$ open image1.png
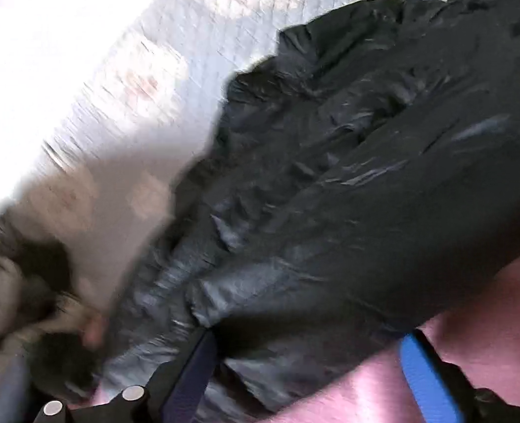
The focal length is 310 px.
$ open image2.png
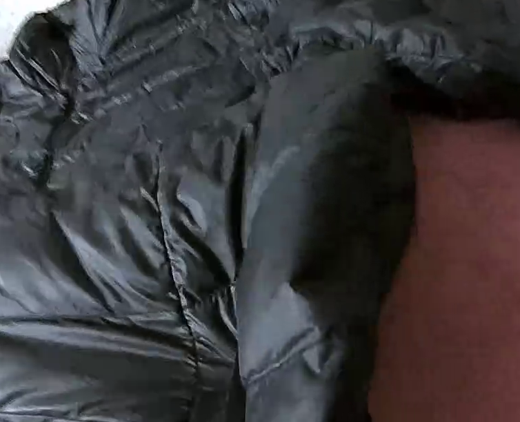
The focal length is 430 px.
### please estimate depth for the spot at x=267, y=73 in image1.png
That's 480 millimeters.

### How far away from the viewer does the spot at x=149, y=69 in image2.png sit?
About 305 millimeters from the camera.

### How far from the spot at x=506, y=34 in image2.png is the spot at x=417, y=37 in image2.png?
Estimated: 57 millimeters.

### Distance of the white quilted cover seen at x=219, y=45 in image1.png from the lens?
508 millimeters, roughly.

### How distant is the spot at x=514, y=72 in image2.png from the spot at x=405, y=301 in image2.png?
Estimated: 116 millimeters.

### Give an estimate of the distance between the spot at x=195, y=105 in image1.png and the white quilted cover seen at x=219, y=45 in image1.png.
Somewhere around 121 millimeters.

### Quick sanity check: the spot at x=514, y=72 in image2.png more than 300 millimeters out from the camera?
no

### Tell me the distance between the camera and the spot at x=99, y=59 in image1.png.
About 516 millimeters from the camera.

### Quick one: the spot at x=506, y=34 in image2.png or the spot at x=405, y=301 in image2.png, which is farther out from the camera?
My answer is the spot at x=506, y=34 in image2.png.

